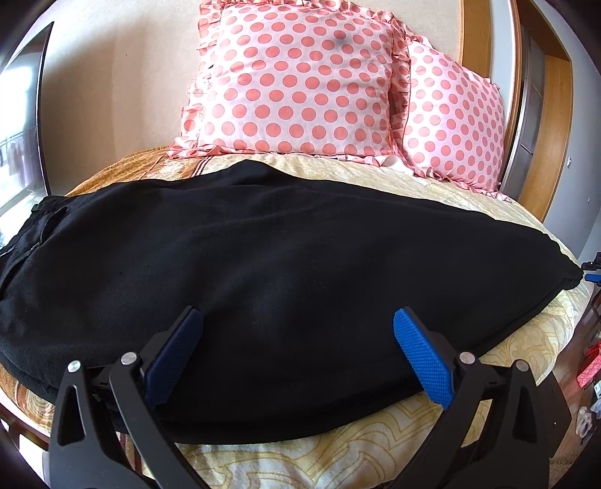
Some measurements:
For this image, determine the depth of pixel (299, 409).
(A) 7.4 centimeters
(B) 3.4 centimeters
A
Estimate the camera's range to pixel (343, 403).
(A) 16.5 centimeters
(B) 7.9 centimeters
B
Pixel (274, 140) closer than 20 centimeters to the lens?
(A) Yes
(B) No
B
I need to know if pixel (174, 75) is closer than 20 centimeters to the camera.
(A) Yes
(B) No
B
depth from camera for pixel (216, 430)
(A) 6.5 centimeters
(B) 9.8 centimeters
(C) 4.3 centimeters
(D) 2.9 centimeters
A
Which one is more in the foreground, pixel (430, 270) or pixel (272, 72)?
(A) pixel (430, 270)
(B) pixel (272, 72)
A
